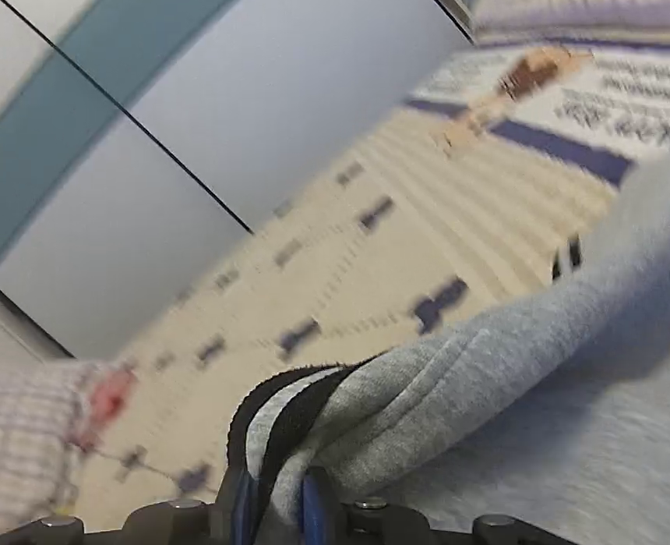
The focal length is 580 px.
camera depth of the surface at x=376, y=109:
1.6 m.
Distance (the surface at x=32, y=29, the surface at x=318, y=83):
0.9 m.
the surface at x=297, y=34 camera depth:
1.5 m.
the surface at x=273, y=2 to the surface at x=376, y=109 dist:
0.4 m.
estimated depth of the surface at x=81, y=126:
1.6 m.
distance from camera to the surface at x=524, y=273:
0.4 m.
